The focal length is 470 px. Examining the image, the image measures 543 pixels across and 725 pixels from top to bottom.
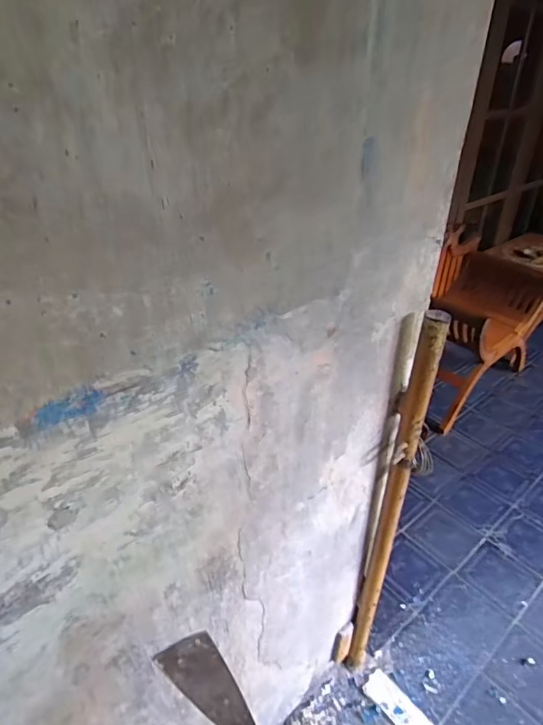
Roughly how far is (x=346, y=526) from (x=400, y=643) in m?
0.663

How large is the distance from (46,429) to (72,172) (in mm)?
202

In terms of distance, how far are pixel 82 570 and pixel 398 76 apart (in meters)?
0.603

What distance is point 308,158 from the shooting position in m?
0.451

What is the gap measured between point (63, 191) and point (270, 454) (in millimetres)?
413

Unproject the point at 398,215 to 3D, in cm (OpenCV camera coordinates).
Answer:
(15.6, -18.0, 57.7)

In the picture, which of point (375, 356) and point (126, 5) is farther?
point (375, 356)

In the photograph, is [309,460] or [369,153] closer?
[369,153]

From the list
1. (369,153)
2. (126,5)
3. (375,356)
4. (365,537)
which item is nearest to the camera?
(126,5)

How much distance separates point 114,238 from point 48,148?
73mm

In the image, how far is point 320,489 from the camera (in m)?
0.760

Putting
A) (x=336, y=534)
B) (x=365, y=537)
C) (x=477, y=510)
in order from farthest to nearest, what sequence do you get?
(x=477, y=510)
(x=365, y=537)
(x=336, y=534)

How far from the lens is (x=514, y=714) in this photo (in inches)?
46.62

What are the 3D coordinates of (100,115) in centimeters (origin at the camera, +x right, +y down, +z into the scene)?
(-11.5, -16.6, 31.6)

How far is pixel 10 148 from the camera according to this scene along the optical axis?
29.0 cm

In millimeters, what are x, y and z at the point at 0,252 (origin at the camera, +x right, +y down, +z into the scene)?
(-178, -72, 309)

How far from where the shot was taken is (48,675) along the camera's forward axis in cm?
52.2

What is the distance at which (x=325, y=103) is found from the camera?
1.425ft

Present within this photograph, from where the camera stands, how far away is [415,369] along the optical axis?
0.740 meters

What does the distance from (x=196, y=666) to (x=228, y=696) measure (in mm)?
38

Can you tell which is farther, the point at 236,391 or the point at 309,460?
the point at 309,460

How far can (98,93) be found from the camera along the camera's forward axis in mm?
309

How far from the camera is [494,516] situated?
5.406ft
